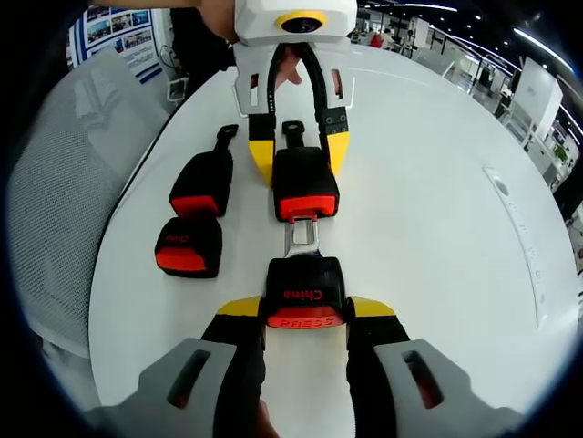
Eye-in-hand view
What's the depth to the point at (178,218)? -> Approximately 13.7 cm.
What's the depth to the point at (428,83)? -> Approximately 40.8 cm.
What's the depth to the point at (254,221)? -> Approximately 16.4 cm.
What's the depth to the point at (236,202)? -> Approximately 17.6 cm.
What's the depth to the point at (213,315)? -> Approximately 11.9 cm.
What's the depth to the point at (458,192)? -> Approximately 19.0 cm.
